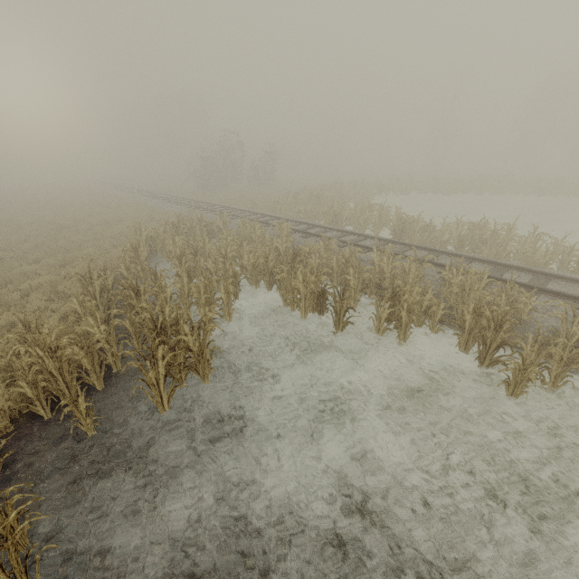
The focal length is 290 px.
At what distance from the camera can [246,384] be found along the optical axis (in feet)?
22.7

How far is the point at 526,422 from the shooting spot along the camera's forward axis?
19.4 feet

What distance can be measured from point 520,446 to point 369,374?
3.05 metres

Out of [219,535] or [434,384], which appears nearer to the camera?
[219,535]

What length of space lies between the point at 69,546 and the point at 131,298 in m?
5.49

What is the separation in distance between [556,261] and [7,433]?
1854cm

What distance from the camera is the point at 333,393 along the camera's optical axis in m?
6.62

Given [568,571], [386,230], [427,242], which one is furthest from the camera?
[386,230]

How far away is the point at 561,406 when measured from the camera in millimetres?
6242

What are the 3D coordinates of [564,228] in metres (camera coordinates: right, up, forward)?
(18.96, 4.20, 19.92)

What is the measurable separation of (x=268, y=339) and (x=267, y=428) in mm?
3042

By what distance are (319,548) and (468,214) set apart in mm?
27408

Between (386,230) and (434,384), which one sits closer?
(434,384)

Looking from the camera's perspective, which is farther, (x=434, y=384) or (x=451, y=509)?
(x=434, y=384)

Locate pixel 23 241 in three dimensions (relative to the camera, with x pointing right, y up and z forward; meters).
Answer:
(-15.95, 2.90, 17.33)

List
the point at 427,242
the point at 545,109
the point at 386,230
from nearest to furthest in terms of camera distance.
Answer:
the point at 427,242
the point at 386,230
the point at 545,109

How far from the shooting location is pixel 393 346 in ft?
27.0

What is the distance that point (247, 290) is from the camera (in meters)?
11.6

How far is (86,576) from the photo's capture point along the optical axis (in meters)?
3.81

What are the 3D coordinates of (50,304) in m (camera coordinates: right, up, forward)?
(-8.43, -0.53, 10.20)

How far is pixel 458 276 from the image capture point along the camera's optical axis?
8.58 m
